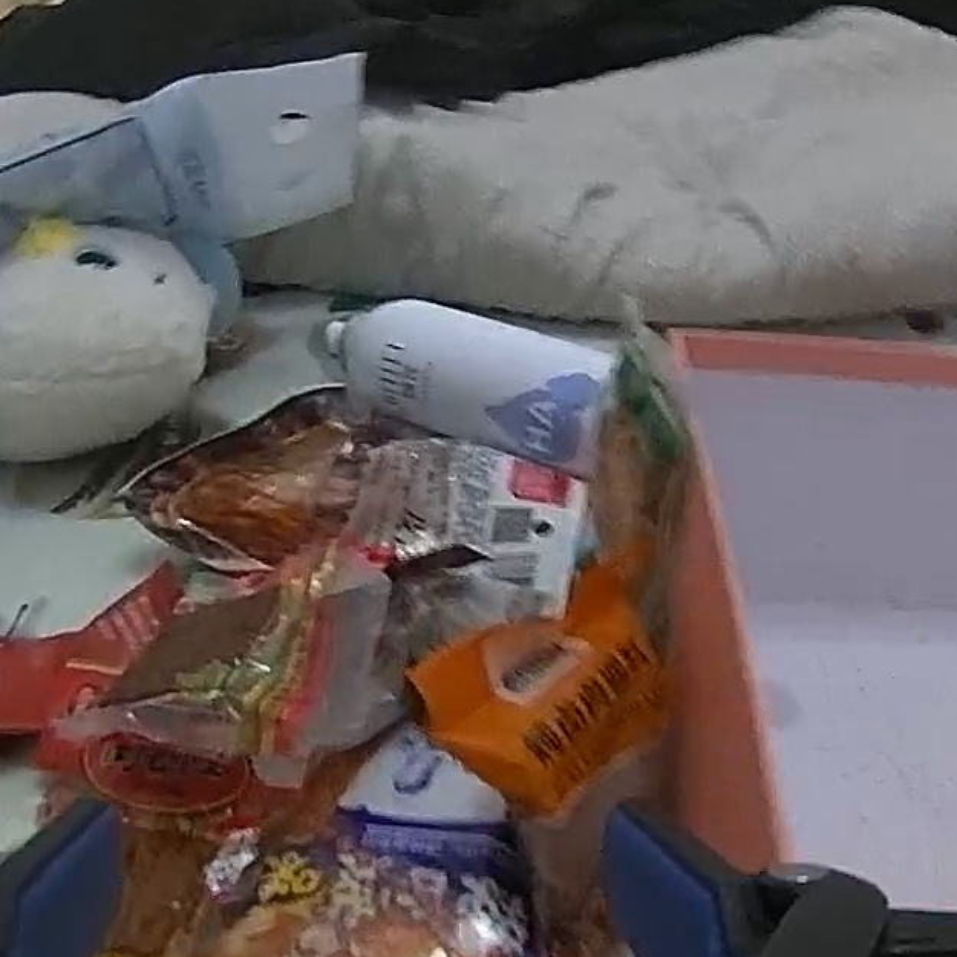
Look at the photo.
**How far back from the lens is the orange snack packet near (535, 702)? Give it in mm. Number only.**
300

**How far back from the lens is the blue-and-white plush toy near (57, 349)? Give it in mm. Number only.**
477

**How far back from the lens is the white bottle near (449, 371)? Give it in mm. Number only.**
511

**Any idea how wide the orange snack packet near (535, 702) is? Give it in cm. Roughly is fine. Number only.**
5

